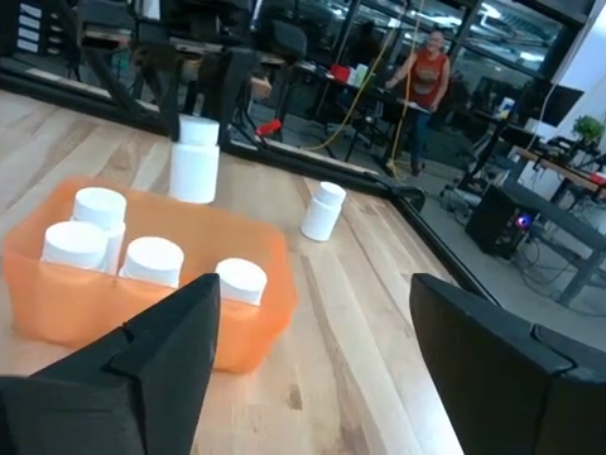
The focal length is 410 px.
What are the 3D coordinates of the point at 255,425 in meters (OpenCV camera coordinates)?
(-0.031, 0.128, 0.265)

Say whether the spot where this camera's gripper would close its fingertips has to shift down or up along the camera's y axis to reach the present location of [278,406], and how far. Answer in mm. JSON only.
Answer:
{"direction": "down", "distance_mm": 105}

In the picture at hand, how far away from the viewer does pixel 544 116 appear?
3.576 meters

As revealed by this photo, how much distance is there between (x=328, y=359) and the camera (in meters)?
0.345

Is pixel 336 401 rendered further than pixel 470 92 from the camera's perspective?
No

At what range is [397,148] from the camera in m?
4.291

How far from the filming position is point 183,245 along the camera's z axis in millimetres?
360

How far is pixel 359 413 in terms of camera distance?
0.304 meters

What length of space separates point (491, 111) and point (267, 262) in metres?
4.032

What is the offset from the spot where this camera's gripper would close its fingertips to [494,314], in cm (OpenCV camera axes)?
(3.2, -0.1, -2.8)

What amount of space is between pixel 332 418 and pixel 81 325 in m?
0.180

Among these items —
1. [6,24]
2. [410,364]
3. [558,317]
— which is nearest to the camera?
[410,364]

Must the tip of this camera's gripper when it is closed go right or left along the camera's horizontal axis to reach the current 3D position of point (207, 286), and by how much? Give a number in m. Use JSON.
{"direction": "left", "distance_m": 0.028}

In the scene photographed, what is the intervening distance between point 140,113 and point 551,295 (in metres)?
3.170

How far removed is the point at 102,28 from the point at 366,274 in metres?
0.369

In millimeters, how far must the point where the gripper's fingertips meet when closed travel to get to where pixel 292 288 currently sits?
181

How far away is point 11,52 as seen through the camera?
0.645 metres

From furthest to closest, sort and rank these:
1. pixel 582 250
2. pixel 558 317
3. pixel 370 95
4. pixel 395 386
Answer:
1. pixel 370 95
2. pixel 582 250
3. pixel 558 317
4. pixel 395 386

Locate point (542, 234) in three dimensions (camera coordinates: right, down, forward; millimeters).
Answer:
(1950, 56, 3425)

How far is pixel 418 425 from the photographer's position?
0.315 m

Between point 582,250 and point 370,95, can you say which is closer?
point 582,250

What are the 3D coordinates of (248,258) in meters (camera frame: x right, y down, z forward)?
(-0.049, 0.027, 0.365)

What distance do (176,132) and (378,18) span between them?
417.8 cm

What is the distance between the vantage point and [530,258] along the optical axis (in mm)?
3498

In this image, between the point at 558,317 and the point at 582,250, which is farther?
the point at 582,250

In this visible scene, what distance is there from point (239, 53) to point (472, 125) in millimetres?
4488

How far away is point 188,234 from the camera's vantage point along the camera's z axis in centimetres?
35.7
